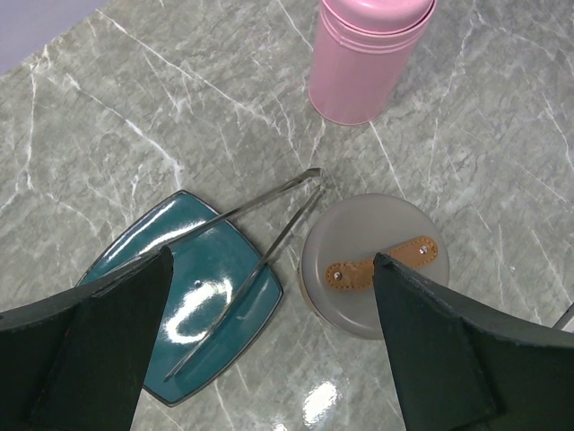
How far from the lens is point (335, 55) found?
33.9 centimetres

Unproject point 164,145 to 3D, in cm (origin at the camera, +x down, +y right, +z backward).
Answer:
(-9.2, -15.3, -44.2)

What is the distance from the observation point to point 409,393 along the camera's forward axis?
10.7 cm

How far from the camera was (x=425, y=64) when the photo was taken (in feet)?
1.55

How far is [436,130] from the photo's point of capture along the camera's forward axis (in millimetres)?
450

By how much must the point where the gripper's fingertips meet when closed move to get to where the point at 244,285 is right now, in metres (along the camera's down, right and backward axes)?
(0.055, -0.039, -0.228)

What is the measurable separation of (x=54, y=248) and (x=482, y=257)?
508mm

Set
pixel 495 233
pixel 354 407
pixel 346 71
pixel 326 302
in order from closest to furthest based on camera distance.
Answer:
pixel 326 302 < pixel 346 71 < pixel 354 407 < pixel 495 233

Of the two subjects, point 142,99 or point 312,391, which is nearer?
point 312,391

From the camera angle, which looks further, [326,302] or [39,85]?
[39,85]

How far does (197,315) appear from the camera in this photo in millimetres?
375

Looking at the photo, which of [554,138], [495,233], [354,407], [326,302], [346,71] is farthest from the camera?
[554,138]

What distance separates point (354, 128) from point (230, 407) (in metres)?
0.36

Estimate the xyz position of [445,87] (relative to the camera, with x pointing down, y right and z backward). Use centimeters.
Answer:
(-17.3, 21.3, -46.4)

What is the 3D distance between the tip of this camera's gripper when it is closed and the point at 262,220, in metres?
0.27

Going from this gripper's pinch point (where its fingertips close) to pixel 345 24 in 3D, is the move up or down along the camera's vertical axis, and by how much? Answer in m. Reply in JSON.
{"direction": "up", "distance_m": 0.185}

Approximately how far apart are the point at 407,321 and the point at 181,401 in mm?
327

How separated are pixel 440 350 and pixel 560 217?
0.46 m

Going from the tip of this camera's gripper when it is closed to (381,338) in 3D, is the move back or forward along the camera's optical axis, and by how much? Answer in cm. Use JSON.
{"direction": "forward", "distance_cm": 9.4}

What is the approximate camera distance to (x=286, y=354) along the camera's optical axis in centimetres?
38.8

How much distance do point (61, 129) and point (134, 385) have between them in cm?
44.2

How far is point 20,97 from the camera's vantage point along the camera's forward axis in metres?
0.46

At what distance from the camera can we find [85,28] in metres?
0.48

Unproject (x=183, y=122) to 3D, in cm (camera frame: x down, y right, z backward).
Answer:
(-12.2, -13.1, -44.9)

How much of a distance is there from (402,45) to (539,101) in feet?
0.88

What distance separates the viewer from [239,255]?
39.2cm

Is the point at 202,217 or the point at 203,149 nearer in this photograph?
the point at 202,217
